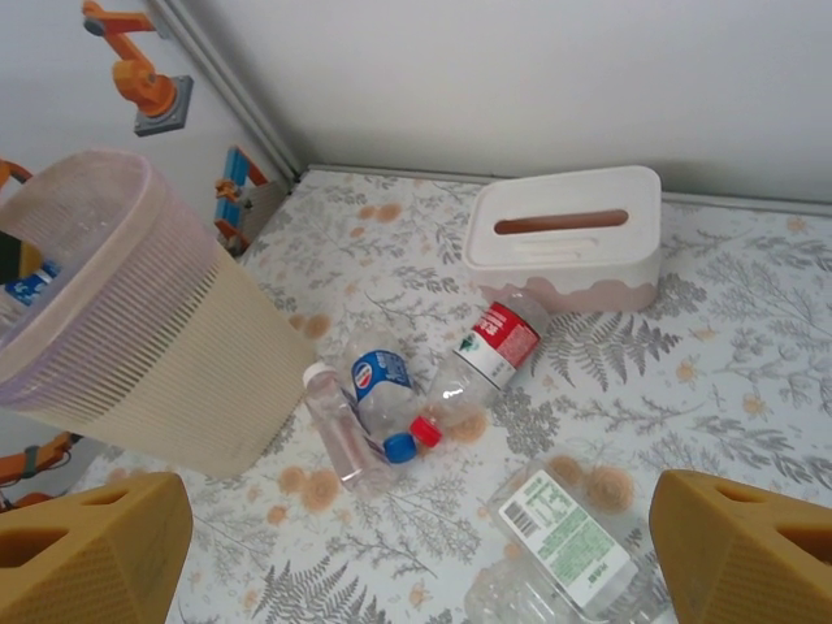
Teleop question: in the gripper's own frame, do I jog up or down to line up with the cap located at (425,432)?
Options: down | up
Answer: down
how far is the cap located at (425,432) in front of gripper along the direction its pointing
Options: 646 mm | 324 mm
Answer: 324 mm
